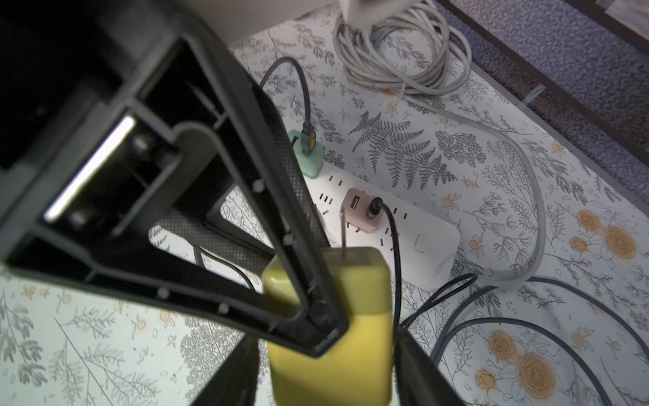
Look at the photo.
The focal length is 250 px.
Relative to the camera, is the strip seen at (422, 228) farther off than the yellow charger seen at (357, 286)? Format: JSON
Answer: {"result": true}
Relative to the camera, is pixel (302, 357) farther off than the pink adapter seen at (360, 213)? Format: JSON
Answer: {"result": false}
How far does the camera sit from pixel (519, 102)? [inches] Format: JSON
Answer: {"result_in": 16.0}
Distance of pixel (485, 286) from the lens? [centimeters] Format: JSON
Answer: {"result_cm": 29.6}
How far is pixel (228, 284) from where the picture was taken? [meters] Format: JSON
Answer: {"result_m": 0.073}
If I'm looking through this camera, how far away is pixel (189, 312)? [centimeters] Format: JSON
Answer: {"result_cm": 6.7}
